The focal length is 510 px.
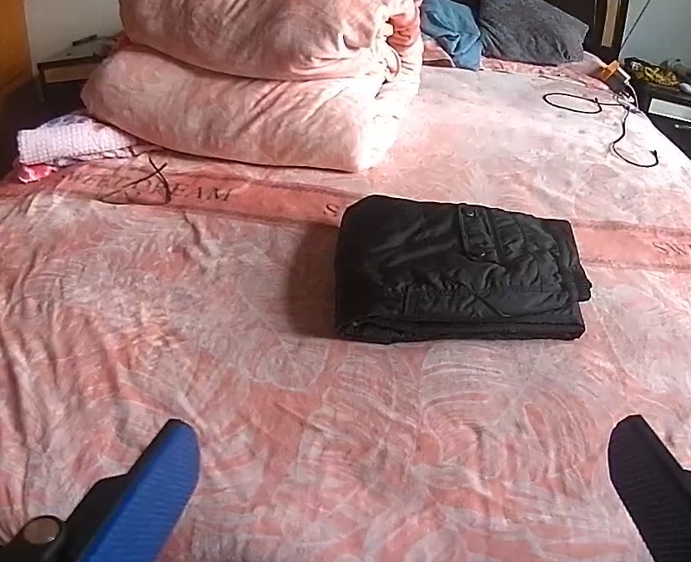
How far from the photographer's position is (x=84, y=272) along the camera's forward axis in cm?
70.9

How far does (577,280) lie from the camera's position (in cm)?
63.2

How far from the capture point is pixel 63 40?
208.8cm

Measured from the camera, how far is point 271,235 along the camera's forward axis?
2.605ft

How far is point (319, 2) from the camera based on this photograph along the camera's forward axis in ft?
2.758

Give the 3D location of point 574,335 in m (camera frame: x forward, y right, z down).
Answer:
(0.617, 0.297, 0.072)

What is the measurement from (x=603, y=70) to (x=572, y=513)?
65.49 inches

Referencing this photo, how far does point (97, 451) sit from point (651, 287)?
2.651 ft

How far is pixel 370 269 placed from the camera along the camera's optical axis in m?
0.631

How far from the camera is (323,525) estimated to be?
430 millimetres

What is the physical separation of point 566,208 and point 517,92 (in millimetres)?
718

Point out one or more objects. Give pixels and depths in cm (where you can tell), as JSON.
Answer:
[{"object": "rolled pink duvet", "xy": [263, 82], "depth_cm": 93.0}, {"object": "black cable", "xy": [622, 124]}, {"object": "pink bed", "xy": [154, 374], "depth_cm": 56.9}]

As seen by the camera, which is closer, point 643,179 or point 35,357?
point 35,357

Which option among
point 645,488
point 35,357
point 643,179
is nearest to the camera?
point 645,488

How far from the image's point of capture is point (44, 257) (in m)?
0.737

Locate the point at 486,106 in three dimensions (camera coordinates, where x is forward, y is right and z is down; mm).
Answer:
(1317, 383, -483)

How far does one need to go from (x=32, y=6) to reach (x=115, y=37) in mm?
586

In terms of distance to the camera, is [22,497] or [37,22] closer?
[22,497]
